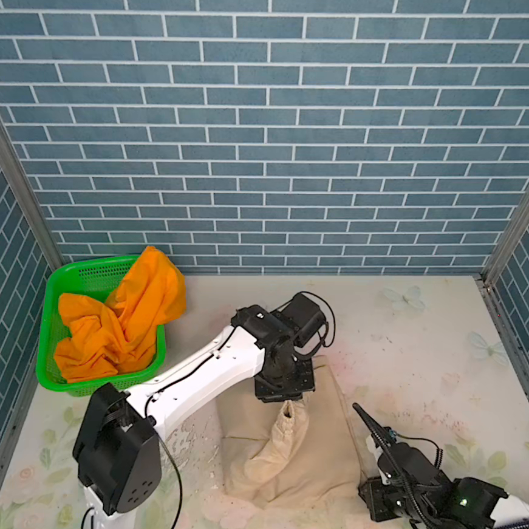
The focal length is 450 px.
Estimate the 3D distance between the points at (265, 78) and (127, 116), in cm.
30.0
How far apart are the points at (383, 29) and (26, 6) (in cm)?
63.8
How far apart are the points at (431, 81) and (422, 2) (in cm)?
14.5
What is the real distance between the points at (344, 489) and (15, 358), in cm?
80.1
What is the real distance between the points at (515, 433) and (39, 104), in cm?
121.5
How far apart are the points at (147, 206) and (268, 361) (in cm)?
66.5
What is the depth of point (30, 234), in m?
1.137
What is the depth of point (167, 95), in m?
0.905
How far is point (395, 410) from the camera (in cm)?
97.7
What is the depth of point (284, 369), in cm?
69.5
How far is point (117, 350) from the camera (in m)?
0.986
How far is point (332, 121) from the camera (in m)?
0.949
